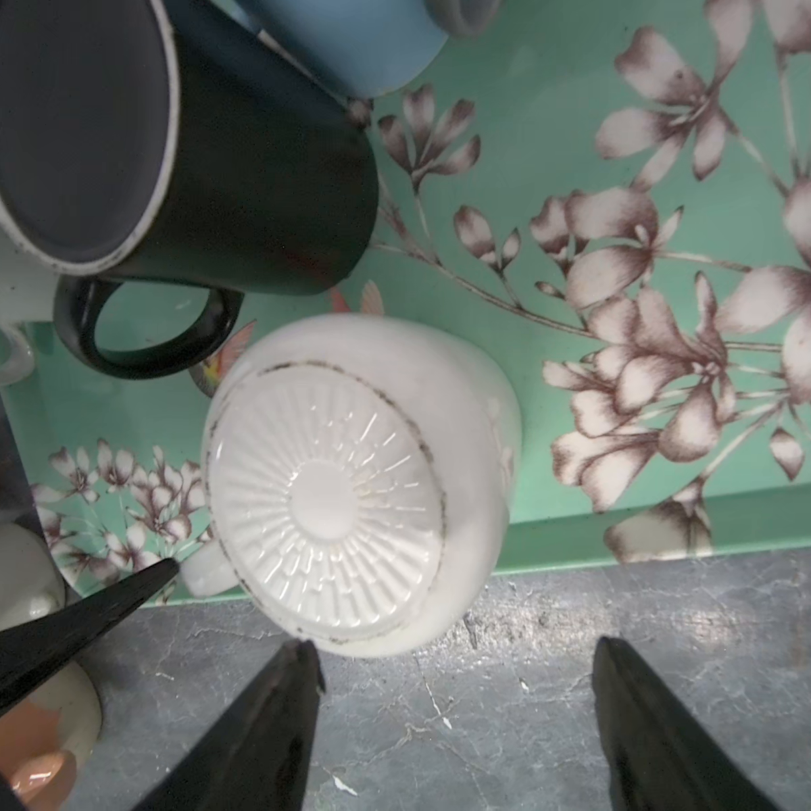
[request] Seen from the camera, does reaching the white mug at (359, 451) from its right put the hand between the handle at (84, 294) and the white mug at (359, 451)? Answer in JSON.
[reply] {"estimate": "no"}
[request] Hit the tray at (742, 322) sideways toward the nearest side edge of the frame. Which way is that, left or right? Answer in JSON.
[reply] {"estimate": "right"}
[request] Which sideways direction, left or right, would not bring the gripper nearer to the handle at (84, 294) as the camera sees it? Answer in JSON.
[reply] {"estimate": "right"}
